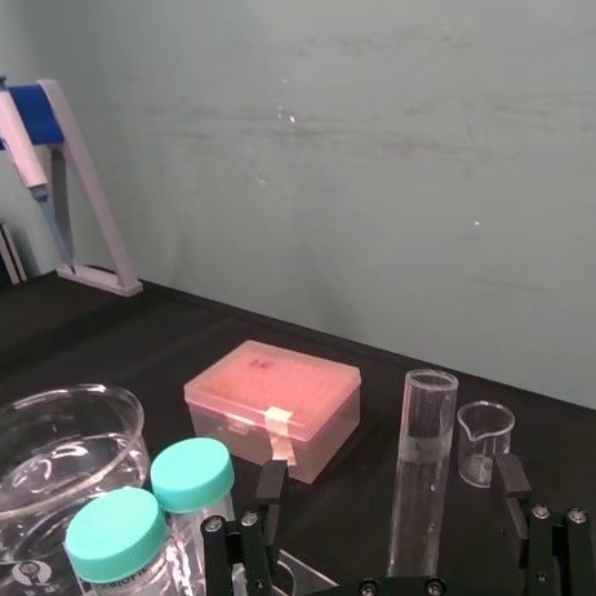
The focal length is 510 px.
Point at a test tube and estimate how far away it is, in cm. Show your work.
Pixel: (428, 408)
Opposite edges: (396, 471), (446, 476)
Size in pixels = √((446 - 396)² + (476 - 471)²) = 50 px
Actual size ≈ 1.7 cm
Depth = focal length · actual size / size in pixels = 510 · 1.7 / 50 = 17.3 cm
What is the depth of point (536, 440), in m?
0.41
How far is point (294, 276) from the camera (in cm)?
97.7
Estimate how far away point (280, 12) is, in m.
0.77
